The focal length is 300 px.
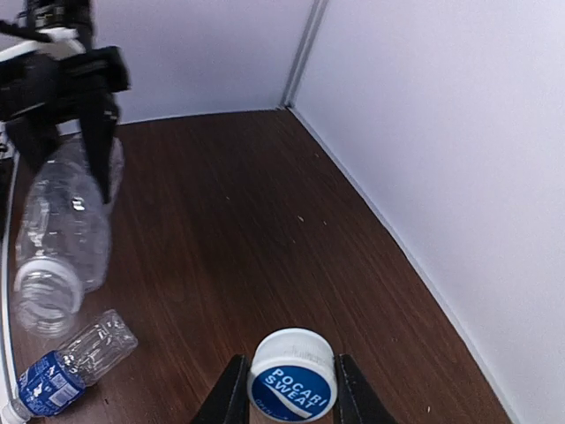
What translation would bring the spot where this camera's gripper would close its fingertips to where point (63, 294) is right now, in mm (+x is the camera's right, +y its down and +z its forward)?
(-95, -19, 5)

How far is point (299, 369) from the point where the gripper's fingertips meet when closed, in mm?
19

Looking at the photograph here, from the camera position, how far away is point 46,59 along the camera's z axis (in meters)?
0.115

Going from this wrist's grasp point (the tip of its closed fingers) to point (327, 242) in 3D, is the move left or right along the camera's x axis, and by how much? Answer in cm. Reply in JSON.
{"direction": "right", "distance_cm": 7.1}

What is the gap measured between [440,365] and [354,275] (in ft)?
0.760

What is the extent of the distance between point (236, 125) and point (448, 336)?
0.649m

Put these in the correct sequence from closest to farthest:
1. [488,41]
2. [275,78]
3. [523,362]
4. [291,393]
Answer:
[291,393]
[488,41]
[523,362]
[275,78]

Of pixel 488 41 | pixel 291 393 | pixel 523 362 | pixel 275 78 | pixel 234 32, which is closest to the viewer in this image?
pixel 291 393

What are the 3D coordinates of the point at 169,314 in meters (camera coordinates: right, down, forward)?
(-0.163, 0.144, 0.375)

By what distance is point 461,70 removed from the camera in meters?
0.414

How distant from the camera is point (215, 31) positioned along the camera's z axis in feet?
1.916

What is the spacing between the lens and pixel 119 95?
1.873 ft

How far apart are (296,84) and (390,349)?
70.5cm

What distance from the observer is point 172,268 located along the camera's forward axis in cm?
42.0

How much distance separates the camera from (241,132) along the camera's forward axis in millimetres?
684

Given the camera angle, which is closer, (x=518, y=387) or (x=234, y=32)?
(x=518, y=387)

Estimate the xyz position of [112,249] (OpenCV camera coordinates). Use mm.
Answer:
(-269, 61, 407)

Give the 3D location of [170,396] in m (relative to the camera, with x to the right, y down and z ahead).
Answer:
(-0.145, 0.232, 0.305)

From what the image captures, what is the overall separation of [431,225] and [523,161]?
0.224 metres

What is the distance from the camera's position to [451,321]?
496 millimetres

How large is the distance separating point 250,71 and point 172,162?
13.10 inches

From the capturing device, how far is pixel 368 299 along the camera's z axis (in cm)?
48.2

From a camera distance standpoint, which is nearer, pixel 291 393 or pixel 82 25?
pixel 291 393

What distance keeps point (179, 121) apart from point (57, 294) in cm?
62.4

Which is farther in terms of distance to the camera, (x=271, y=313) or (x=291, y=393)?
(x=271, y=313)

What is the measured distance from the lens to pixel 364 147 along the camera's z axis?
0.651 m

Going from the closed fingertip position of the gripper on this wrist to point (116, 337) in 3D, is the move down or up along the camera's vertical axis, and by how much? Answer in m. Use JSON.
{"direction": "down", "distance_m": 0.091}
